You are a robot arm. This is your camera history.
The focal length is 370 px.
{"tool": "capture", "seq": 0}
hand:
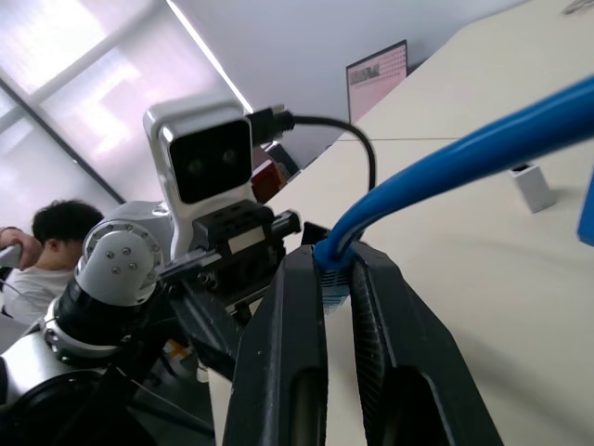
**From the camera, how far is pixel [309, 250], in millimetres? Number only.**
91

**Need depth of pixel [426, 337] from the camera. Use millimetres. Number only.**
63

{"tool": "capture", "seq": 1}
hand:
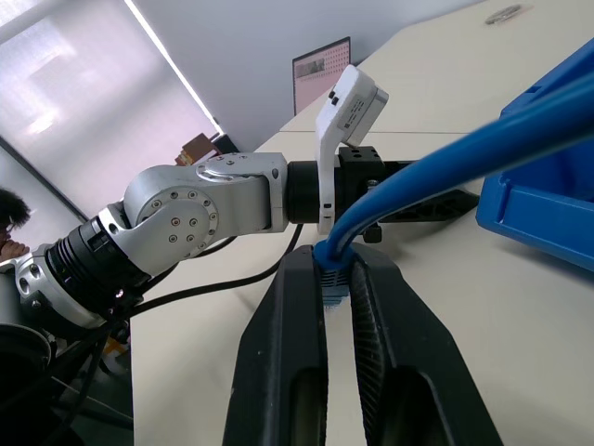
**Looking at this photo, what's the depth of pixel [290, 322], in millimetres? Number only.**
65

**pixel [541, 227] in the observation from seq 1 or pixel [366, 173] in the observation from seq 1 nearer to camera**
pixel [541, 227] in the observation from seq 1

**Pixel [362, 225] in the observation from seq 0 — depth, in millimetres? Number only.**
69

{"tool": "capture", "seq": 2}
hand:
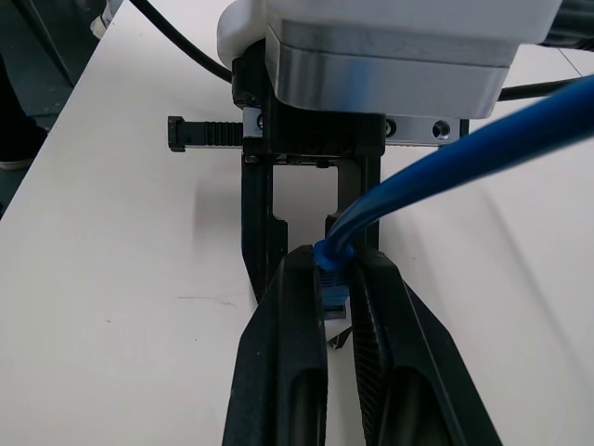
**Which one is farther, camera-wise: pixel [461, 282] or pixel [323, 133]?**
pixel [461, 282]

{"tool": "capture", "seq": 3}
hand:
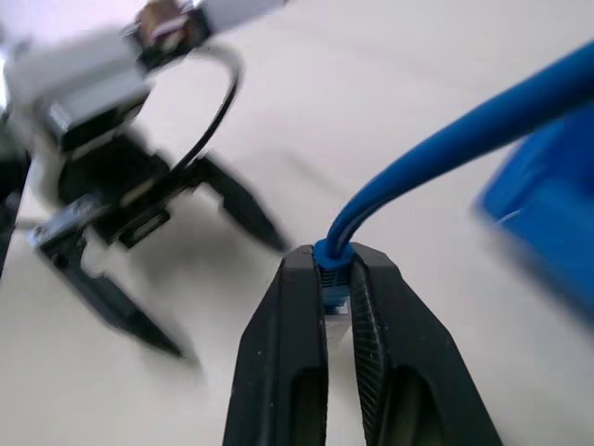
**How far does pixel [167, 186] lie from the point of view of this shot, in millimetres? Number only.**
201

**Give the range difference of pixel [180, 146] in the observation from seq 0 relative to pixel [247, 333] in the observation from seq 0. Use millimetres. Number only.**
97

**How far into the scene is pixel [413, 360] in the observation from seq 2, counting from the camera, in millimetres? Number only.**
60

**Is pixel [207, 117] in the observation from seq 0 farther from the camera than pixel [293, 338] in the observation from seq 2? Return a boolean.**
True

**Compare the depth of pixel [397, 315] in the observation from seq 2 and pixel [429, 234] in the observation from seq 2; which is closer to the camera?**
pixel [397, 315] in the observation from seq 2

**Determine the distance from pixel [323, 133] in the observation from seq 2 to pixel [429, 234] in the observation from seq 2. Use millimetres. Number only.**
101

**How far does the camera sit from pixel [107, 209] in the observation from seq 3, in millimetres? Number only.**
174

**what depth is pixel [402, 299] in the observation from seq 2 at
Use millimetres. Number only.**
70

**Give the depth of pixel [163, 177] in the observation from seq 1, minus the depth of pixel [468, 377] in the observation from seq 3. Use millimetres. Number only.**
174

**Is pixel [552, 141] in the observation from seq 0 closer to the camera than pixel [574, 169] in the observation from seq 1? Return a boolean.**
True

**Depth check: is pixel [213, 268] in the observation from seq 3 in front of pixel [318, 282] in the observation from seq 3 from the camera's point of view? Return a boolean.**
False

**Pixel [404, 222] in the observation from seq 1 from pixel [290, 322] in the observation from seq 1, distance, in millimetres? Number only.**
242

